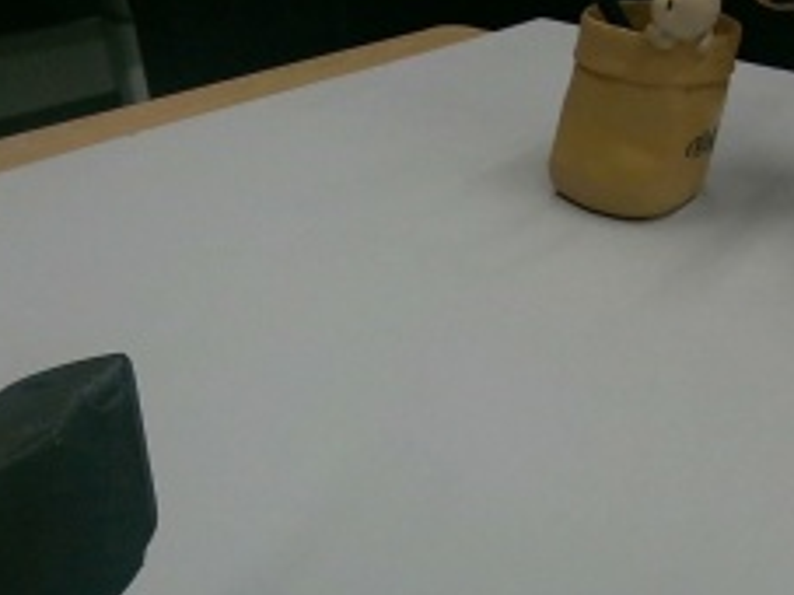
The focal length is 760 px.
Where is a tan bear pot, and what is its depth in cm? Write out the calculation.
Position in the image: (645, 96)
Opposite edges: (618, 216), (657, 45)
Size in the image = √((657 - 618)² + (216 - 45)²) = 175 px
Physical size ≈ 7.3 cm
Depth = focal length × physical size / size in the image = 760 × 7.3 / 175 = 31.7 cm
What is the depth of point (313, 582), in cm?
18.7
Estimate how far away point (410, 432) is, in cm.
23.4
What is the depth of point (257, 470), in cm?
21.7
